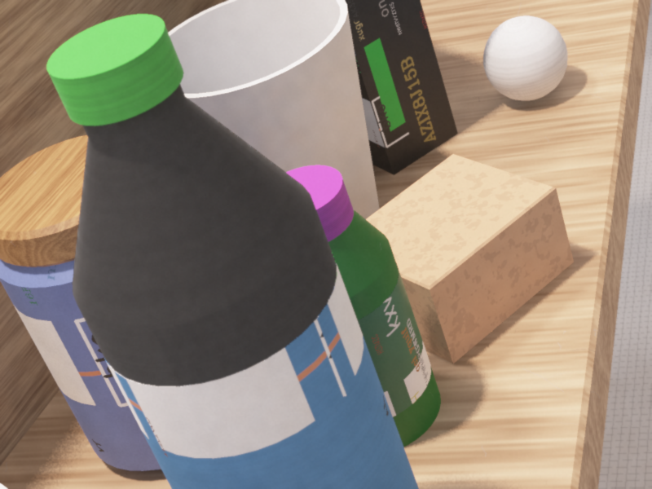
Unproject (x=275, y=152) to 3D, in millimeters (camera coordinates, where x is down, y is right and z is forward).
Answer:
(-37, -20, 524)

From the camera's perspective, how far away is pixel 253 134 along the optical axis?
0.52 metres

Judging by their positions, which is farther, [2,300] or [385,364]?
[2,300]

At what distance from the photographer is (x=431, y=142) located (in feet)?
2.01

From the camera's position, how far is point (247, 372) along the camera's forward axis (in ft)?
1.07

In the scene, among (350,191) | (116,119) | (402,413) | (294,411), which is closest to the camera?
(116,119)

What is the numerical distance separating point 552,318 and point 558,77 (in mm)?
160

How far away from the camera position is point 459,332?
484 mm

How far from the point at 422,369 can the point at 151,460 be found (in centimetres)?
10.7

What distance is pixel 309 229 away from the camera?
0.33 m

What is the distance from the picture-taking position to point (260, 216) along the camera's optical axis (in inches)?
12.66

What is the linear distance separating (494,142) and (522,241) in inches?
4.86

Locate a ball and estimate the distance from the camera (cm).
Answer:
[525, 58], 60.0 cm

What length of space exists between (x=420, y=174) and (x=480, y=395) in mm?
160

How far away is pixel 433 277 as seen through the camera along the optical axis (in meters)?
0.47

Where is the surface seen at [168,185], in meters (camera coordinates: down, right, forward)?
(-0.014, -0.038, 0.313)

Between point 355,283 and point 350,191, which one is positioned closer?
point 355,283

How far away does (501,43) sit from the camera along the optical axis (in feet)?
1.99
